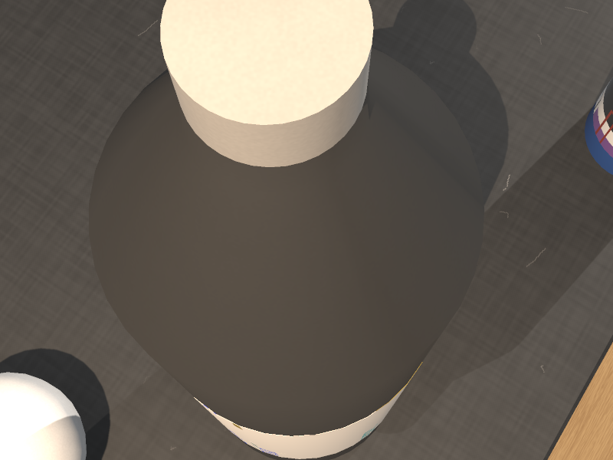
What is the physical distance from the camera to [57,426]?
0.368 metres

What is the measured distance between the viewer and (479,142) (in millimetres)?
458

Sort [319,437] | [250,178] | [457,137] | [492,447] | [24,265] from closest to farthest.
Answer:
[250,178]
[457,137]
[319,437]
[492,447]
[24,265]

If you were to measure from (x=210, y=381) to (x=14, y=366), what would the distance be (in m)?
0.268

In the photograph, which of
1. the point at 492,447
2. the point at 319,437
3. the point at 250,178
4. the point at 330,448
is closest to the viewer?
the point at 250,178

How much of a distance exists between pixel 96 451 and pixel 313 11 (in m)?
0.329

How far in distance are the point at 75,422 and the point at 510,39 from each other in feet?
0.937

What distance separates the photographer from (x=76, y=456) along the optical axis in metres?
0.375

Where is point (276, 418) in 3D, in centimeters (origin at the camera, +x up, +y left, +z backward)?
(-4.5, 0.7, -21.9)

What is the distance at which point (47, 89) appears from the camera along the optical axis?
1.541 ft

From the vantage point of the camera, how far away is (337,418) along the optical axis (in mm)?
235

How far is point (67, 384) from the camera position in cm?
42.5

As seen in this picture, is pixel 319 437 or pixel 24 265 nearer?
pixel 319 437

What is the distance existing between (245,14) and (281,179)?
0.088 feet

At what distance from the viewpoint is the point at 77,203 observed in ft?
1.480

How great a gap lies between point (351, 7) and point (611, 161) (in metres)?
0.343

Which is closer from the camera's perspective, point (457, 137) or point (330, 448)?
point (457, 137)

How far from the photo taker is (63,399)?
38.3 centimetres

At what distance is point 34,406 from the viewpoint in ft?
1.202

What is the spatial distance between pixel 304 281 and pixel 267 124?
4.6 cm

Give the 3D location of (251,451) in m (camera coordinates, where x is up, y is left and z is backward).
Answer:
(-0.100, 0.025, -0.415)

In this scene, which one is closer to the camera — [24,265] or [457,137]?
[457,137]

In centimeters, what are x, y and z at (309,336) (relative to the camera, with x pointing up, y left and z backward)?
(-2.0, -0.1, -17.5)
